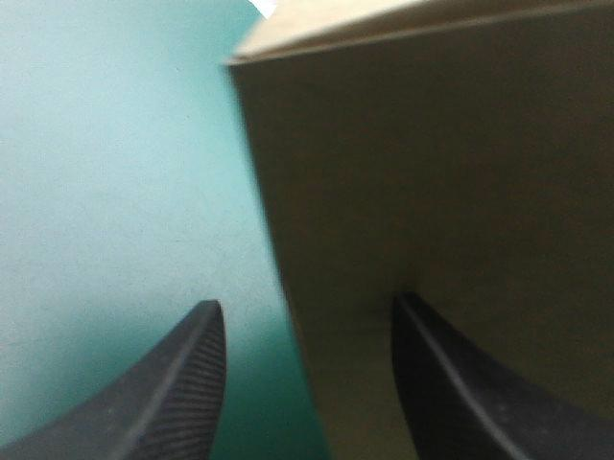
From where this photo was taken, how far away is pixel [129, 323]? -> Around 38.6 centimetres.
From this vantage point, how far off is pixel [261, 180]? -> Around 11.1 centimetres.
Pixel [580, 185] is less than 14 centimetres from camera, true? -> Yes.
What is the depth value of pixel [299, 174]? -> Around 10.9 centimetres.
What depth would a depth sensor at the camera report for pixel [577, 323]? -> Around 11.8 centimetres.
